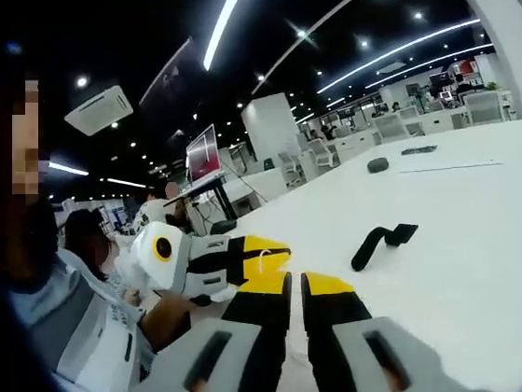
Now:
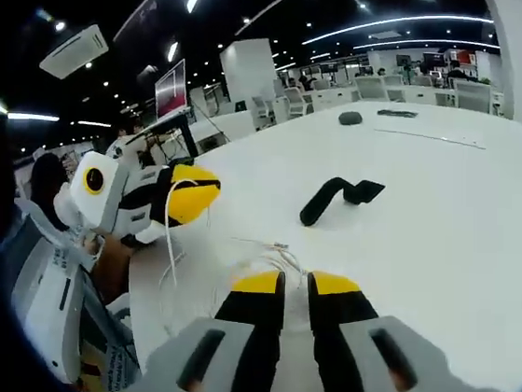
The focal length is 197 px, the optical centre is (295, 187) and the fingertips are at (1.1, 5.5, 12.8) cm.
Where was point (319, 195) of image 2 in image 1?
[365, 245]
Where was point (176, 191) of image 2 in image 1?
[252, 259]
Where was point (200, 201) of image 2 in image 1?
[272, 265]
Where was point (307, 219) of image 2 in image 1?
[357, 265]
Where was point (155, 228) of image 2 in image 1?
[232, 290]
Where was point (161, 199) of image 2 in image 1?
[238, 265]
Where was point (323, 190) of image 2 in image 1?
[368, 241]
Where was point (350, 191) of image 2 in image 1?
[390, 236]
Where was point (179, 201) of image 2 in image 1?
[254, 266]
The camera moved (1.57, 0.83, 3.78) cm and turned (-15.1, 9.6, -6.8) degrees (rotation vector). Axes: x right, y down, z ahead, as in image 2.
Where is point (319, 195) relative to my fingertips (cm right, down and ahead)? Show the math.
Same point in image 1: (365, 245)
Lens distortion: small
Without the rotation = (365, 245) rotated by (15.1, -9.6, 6.8) degrees = (324, 196)
Shift in x = 324 - 319 = 5 px, too small to triangulate
Estimated depth: about 20.6 cm
Right of the camera = (x - centre x) * depth / focal length = (319 - 295) * 20.6 / 197 = 2.5 cm
Down from the camera = (y - centre y) * depth / focal length = (195 - 187) * 20.6 / 197 = 0.8 cm
Offset = (right, down, depth) - fingertips = (2.5, 0.8, 20.6) - (1.1, 5.5, 12.8) = (1.4, -4.7, 7.8) cm
Between the fingers? no
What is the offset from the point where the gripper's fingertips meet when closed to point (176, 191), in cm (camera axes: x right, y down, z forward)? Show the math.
Same point in image 1: (252, 259)
Lens distortion: too large to triangulate
Estimated depth: about 14.2 cm
Right of the camera: about -9.9 cm
Down from the camera: about 0.3 cm
Offset = (right, down, depth) - fingertips = (-9.9, 0.3, 14.2) - (1.1, 5.5, 12.8) = (-11.0, -5.2, 1.4) cm
Between the fingers? no
